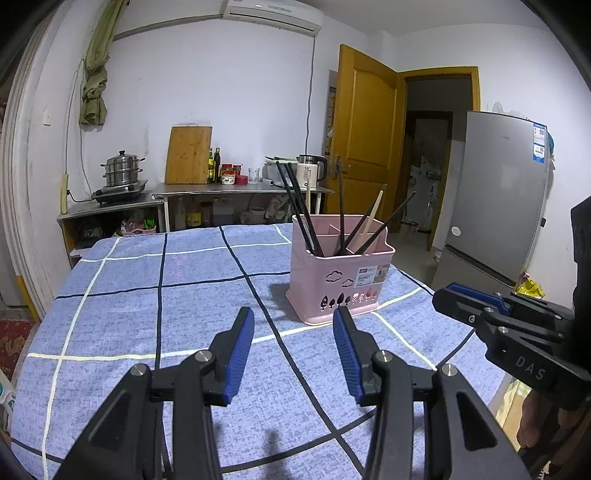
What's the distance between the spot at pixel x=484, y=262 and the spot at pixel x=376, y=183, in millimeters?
1197 millimeters.
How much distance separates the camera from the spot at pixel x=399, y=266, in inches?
86.1 inches.
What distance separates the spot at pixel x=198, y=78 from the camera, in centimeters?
119.3 centimeters.
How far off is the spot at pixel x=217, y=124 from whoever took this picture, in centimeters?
141.9 centimeters.
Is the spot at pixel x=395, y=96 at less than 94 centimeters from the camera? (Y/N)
N.
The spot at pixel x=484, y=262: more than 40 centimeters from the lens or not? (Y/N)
Y.
